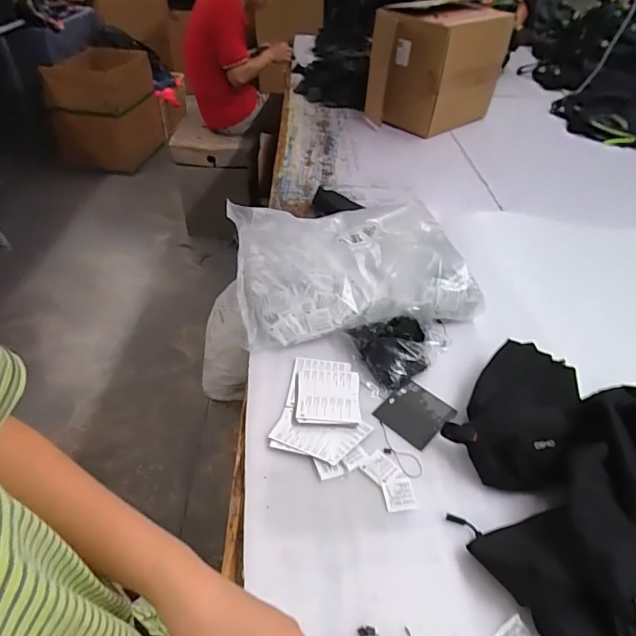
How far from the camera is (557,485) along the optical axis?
59.6cm

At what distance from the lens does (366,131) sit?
177.6 centimetres

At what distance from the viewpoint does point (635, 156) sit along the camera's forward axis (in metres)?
1.79

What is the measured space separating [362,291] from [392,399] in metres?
0.20

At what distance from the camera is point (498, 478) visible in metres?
0.59

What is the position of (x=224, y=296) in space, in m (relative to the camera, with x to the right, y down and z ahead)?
(-0.341, -0.077, 1.654)

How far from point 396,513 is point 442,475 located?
0.09m

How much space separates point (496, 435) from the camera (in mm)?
594

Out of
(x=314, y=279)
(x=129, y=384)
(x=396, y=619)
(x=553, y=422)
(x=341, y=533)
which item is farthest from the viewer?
(x=129, y=384)

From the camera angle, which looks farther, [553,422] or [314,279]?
[314,279]

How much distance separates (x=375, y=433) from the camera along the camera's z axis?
0.65 m

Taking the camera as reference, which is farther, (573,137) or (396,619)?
(573,137)

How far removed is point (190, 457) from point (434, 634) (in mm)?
1201

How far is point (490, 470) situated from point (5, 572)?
0.55m

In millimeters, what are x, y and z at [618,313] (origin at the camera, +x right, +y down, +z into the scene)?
(833, -12, 1259)

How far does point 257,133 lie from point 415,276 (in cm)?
172.8

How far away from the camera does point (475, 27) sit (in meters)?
1.63

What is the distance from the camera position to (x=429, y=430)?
2.162 ft

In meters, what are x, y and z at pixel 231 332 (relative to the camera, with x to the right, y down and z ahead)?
(-0.288, 0.049, 1.514)

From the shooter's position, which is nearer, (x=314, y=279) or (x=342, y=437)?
(x=342, y=437)

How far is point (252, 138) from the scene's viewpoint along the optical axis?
229.9 cm

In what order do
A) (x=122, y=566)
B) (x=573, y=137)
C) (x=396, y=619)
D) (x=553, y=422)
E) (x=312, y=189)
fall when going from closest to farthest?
(x=122, y=566)
(x=396, y=619)
(x=553, y=422)
(x=312, y=189)
(x=573, y=137)

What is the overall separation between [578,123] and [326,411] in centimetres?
185.2
